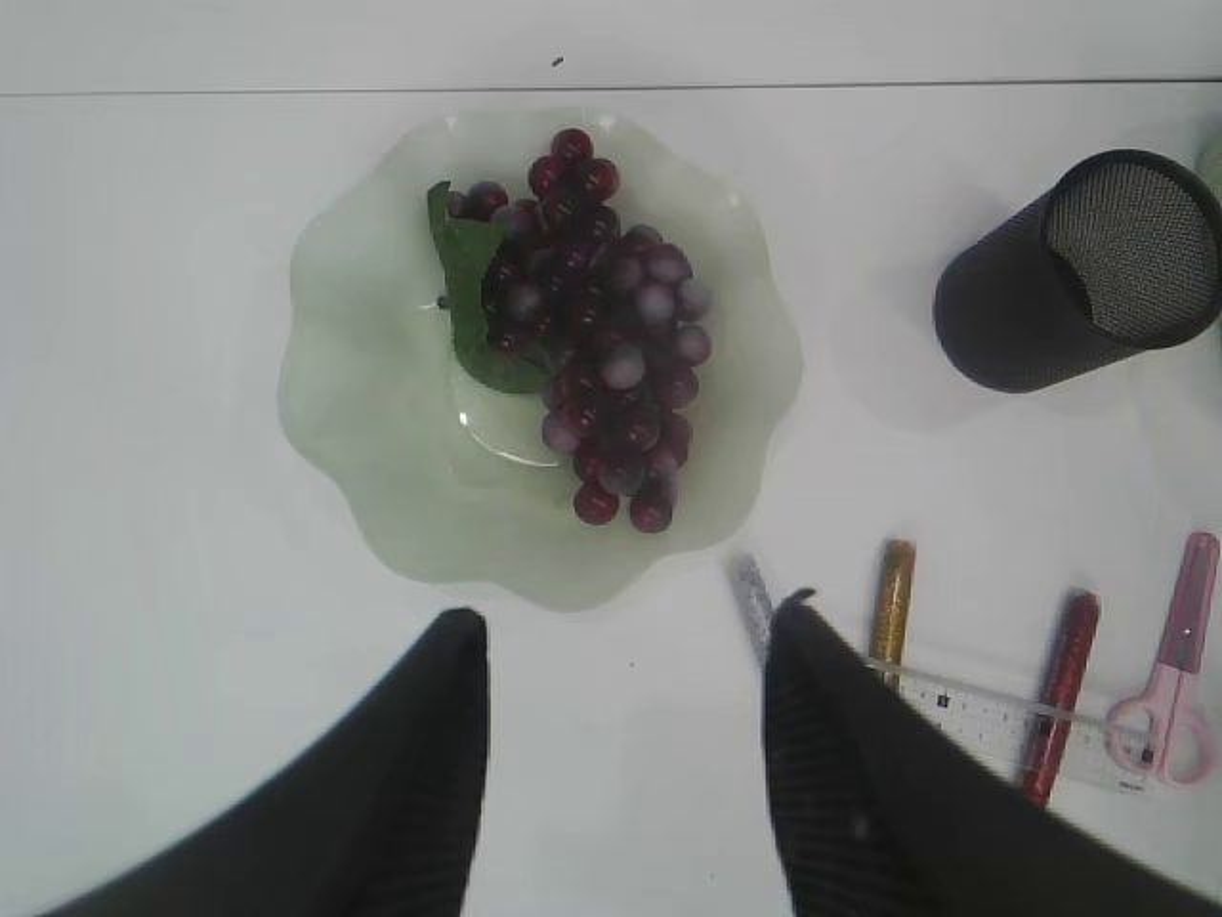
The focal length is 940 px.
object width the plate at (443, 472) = 21.3cm.
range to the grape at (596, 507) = 37.4cm.
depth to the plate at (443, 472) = 42.7cm.
